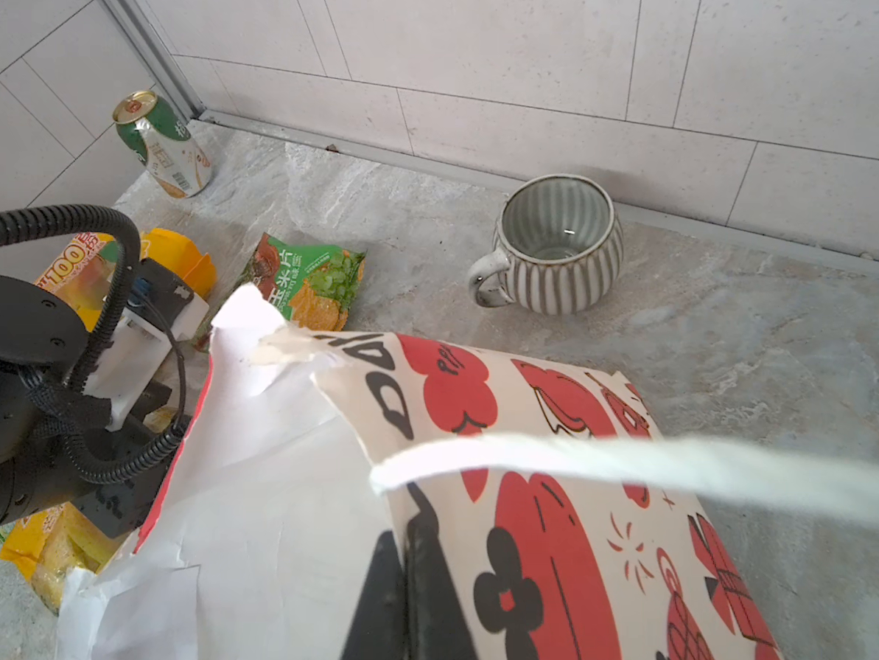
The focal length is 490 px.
Input: Suppose the ribbed grey mug at [552, 265] and the can at [154, 133] swapped spots. In the image, which side of the can at [154, 133] would the ribbed grey mug at [552, 265] then be on: left or right?
Output: Left
Input: In a mirror-image copy of the picture, is the ribbed grey mug at [552, 265] farther left than the can at [154, 133]?
Output: Yes
Input: Once the picture is rotated 180 degrees, which would have the larger top-origin y pixel value, the ribbed grey mug at [552, 265] or the can at [154, 133]?
Output: The can
Input: Suppose a depth sensor's output is colored so far things are bright and near things are dark. Which of the can at [154, 133] or the ribbed grey mug at [552, 265] shows up darker?
Output: The ribbed grey mug
